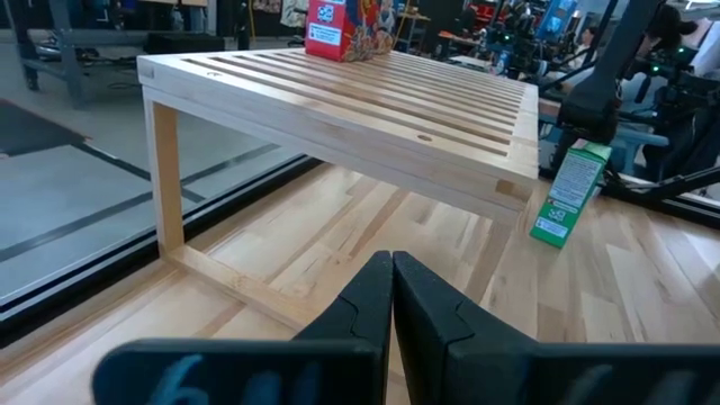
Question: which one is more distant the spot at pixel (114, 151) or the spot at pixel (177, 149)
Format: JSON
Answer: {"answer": "spot at pixel (114, 151)"}

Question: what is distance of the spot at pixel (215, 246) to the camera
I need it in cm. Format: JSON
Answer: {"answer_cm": 34.1}

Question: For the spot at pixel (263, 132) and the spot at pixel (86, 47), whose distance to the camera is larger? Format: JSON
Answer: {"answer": "spot at pixel (86, 47)"}

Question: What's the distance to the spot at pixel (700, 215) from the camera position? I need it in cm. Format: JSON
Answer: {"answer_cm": 59.6}

